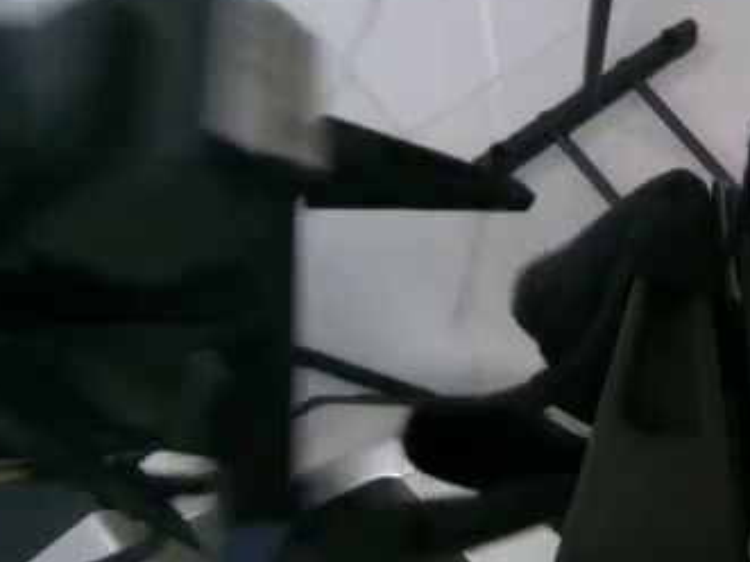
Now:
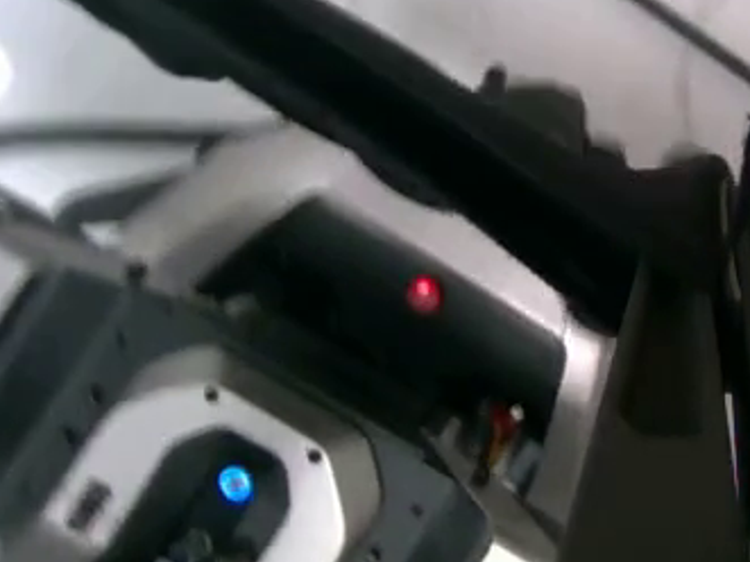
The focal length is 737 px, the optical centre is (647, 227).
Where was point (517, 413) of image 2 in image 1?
out of view
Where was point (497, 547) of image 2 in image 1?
out of view
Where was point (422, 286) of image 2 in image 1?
out of view
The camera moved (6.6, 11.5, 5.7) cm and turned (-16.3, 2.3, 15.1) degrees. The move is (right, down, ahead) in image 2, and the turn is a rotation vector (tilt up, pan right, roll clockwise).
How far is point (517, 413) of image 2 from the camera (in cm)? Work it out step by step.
In image 1: out of view, so can't triangulate
Depth by eye: about 70.9 cm
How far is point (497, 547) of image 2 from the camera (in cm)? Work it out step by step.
In image 1: out of view, so can't triangulate
Depth by eye: about 36.8 cm
